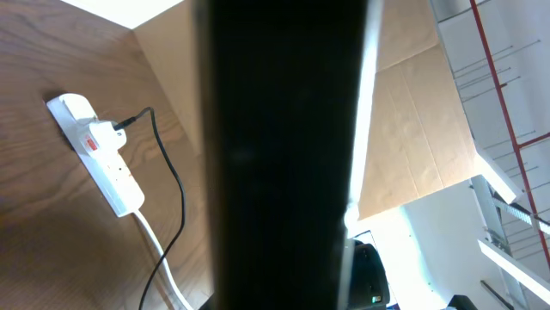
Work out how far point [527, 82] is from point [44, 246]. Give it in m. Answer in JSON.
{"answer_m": 3.74}
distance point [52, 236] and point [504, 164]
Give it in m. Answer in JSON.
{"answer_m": 3.70}
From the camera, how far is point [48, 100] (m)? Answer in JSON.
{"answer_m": 0.41}
